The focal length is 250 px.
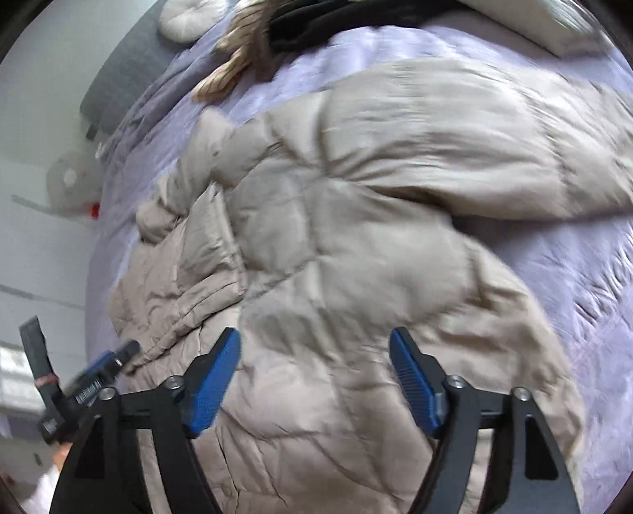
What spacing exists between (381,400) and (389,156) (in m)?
0.15

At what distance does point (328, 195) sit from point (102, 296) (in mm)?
769

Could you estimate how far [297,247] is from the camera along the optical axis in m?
0.18

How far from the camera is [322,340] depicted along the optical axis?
0.15m

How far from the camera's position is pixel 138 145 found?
34.36 inches

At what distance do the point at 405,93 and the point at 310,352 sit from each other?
206 mm

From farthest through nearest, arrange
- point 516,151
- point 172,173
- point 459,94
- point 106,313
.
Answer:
point 106,313 → point 172,173 → point 459,94 → point 516,151

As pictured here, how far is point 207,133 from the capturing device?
27.1 cm

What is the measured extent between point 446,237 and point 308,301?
93 mm

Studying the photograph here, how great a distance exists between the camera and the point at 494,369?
0.10m

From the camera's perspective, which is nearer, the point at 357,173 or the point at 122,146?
the point at 357,173

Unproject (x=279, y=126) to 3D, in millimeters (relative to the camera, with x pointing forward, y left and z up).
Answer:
(221, 35, 127)

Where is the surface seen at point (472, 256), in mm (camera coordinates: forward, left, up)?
(121, -87, 1)

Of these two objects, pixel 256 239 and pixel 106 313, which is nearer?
pixel 256 239

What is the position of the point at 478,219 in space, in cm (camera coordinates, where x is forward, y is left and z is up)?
(13.3, -10.0, 2.5)

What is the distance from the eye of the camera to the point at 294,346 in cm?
16.2

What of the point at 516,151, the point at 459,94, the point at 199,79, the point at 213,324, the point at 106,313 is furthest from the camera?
the point at 199,79

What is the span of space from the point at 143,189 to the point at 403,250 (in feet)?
2.25

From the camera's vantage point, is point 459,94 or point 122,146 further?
point 122,146

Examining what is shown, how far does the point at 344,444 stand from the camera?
120 mm

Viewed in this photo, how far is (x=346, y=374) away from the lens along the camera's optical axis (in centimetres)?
14.2

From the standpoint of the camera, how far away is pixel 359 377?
138 mm

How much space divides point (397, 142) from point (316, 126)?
7.8cm
